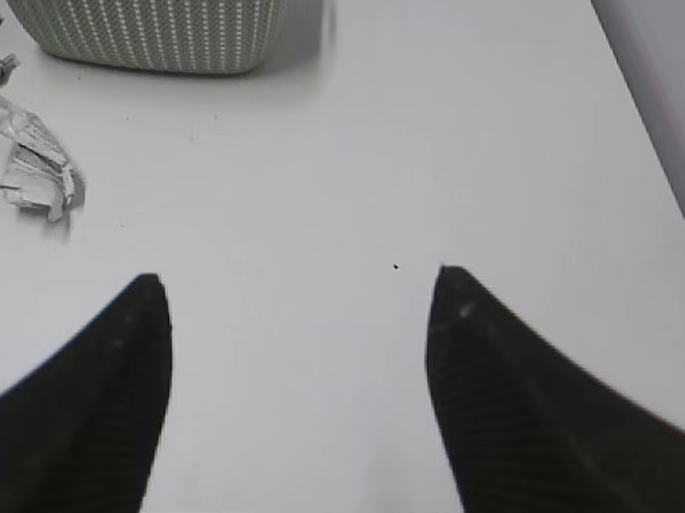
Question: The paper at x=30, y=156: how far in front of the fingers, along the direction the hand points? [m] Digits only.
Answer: 0.29

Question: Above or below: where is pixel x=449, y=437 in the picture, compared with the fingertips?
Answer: below

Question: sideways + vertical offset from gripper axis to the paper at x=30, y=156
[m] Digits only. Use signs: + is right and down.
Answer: (-0.17, 0.08)

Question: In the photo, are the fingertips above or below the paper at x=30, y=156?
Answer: below

